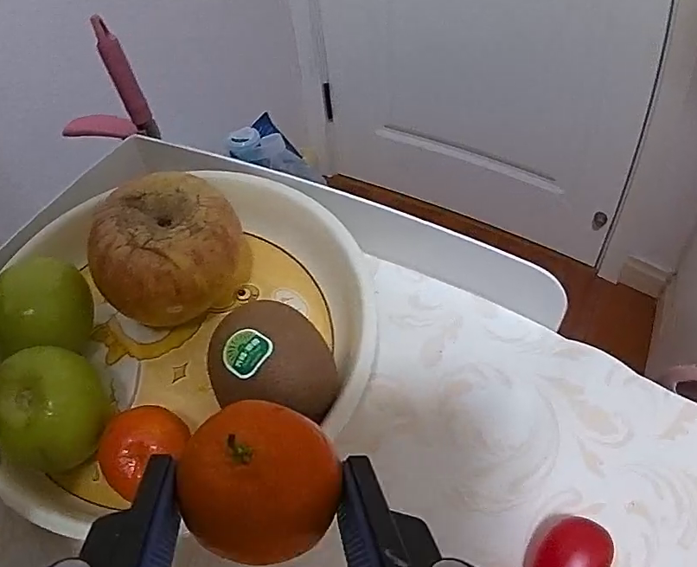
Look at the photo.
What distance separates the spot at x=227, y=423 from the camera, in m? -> 0.105
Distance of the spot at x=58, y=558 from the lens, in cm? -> 17.8
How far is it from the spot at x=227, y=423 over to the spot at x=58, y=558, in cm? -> 14.9
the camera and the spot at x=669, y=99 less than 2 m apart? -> Yes.
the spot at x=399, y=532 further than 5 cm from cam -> Yes.
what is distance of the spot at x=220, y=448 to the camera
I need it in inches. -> 3.9
